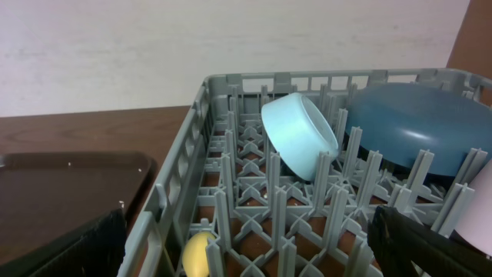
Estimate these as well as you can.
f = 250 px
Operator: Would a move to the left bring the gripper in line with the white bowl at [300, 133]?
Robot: no
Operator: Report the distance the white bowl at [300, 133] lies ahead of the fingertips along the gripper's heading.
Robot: 18.6cm
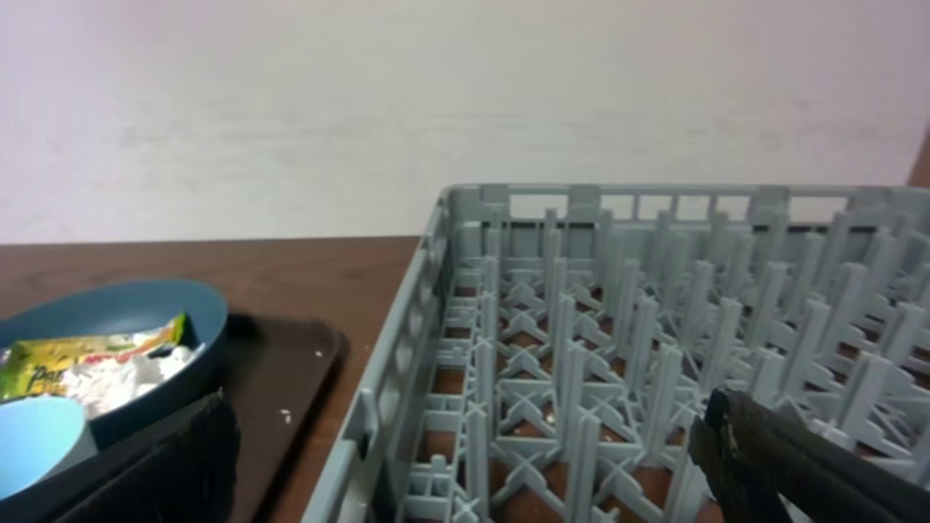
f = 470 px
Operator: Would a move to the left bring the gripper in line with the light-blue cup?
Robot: yes
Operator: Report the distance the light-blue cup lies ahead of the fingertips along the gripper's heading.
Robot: 10.6cm
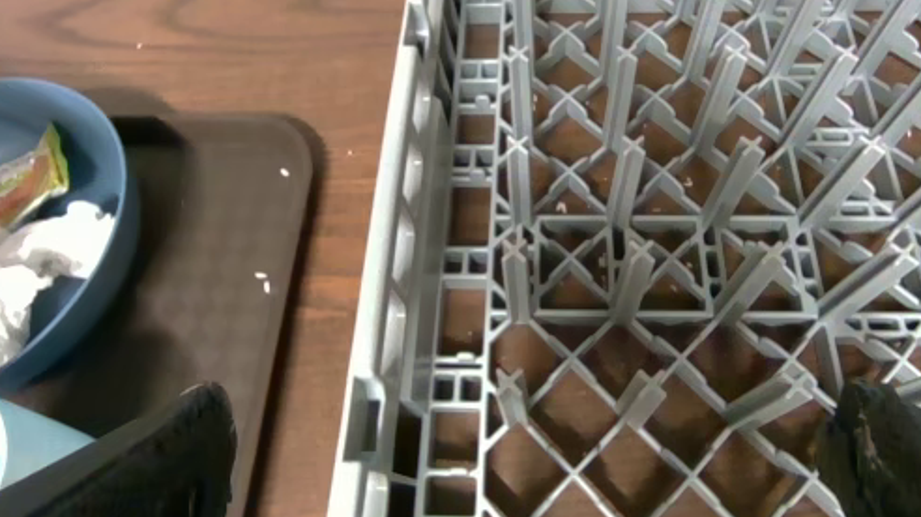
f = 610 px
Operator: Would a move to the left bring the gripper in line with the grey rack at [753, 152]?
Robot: no
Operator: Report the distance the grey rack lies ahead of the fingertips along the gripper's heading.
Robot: 18.4cm
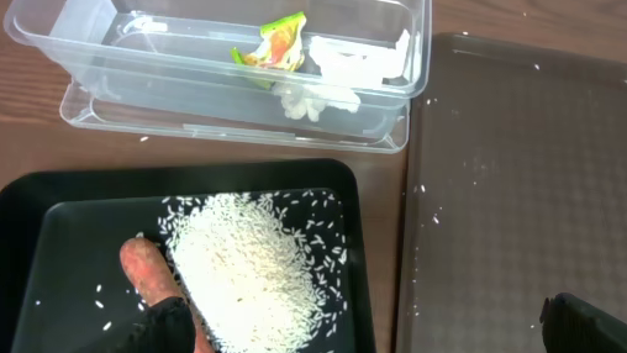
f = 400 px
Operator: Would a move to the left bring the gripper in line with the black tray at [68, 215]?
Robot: yes
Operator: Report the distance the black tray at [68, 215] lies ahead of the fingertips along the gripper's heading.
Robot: 21.3cm
